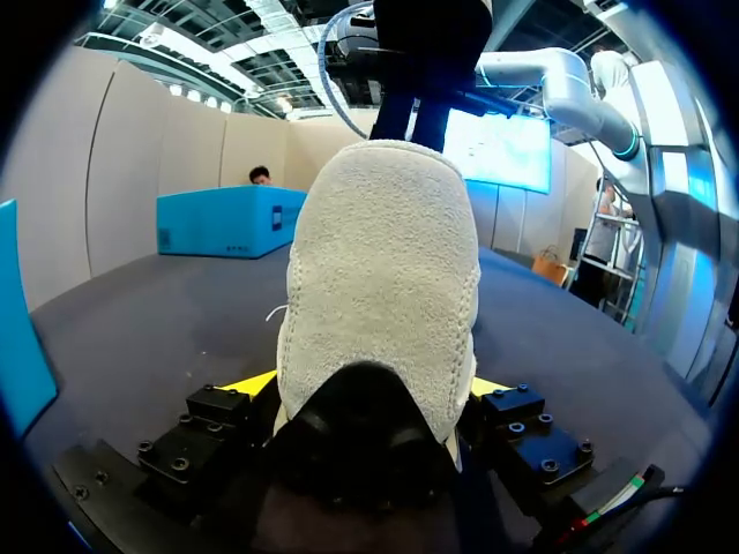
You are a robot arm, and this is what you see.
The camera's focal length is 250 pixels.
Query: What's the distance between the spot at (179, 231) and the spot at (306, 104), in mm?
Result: 5254 mm
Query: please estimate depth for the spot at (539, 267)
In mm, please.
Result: 1465 mm
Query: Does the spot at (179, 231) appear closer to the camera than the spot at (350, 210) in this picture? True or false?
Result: False
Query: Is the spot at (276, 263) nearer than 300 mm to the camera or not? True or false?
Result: False
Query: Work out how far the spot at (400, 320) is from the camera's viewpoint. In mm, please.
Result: 69 mm
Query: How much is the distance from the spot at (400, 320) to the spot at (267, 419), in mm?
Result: 73 mm
